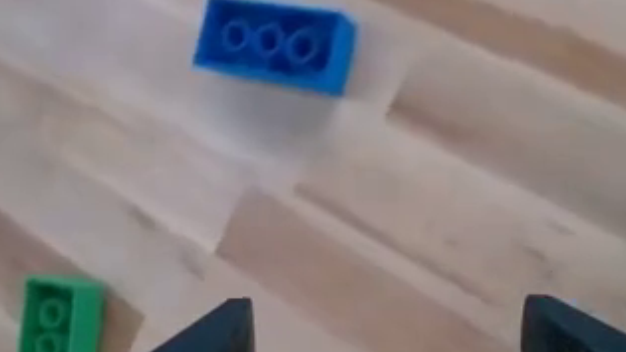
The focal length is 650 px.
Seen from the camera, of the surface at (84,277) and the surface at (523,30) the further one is the surface at (84,277).
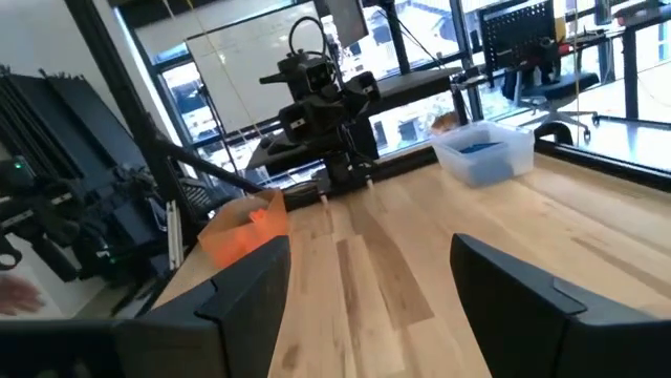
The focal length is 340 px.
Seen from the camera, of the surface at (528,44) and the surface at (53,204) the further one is the surface at (528,44).
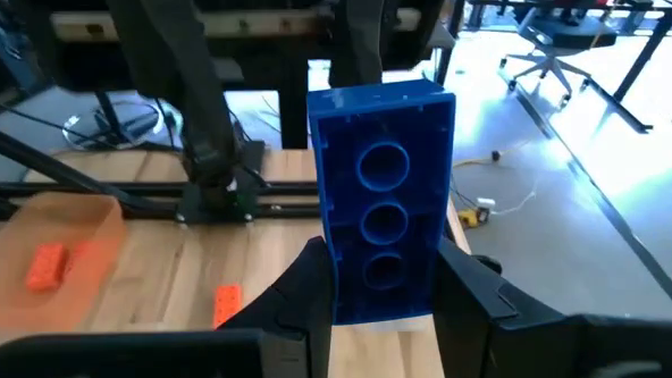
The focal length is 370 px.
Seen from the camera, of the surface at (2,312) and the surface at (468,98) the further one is the surface at (468,98).
